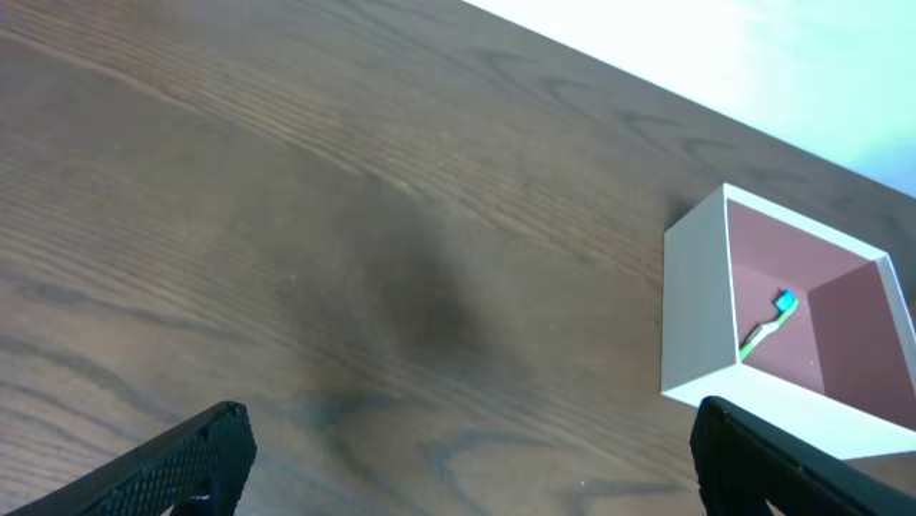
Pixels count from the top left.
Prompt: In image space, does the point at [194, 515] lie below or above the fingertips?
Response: below

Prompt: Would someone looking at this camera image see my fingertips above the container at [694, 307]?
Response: no

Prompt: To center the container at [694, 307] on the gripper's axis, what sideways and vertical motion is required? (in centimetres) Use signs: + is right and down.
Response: 21.0, 15.1

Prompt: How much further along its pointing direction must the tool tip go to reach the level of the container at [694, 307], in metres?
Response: 0.286

